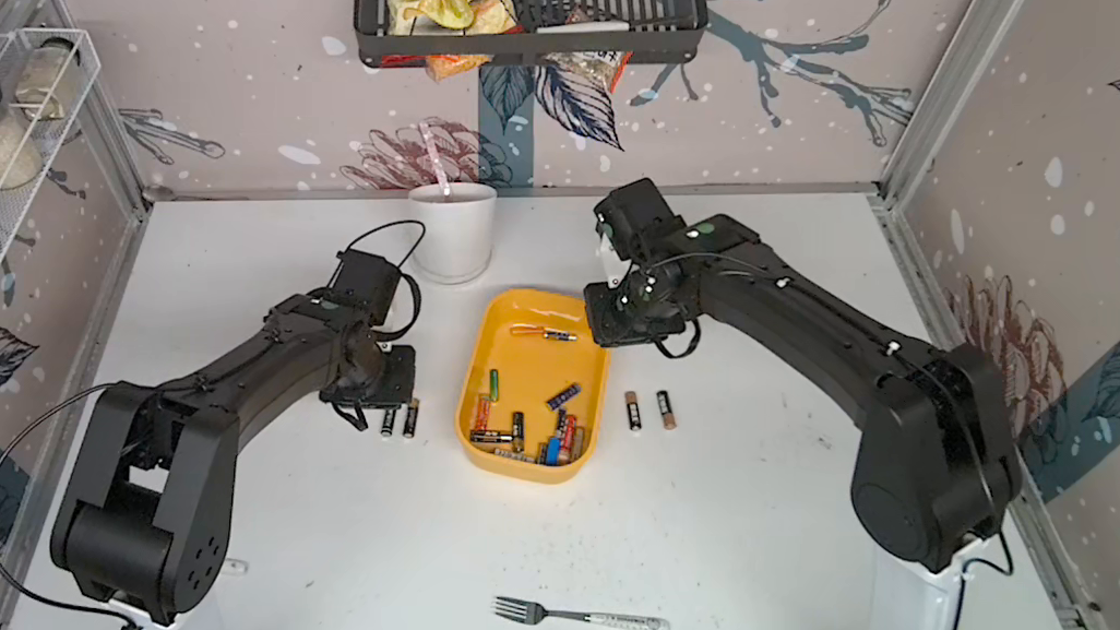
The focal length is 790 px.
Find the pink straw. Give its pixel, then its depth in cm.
(438, 168), 110.0 cm
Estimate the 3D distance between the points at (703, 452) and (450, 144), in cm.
58.4
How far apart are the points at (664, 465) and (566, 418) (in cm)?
12.8
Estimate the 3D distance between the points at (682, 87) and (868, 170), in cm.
34.6
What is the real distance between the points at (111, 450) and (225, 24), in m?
0.73
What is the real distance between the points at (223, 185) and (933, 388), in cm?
104.0
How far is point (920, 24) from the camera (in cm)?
109.5
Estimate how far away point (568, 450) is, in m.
0.95
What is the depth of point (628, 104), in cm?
119.3
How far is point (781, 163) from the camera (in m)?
1.25
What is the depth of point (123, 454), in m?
0.50
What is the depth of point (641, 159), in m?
1.25
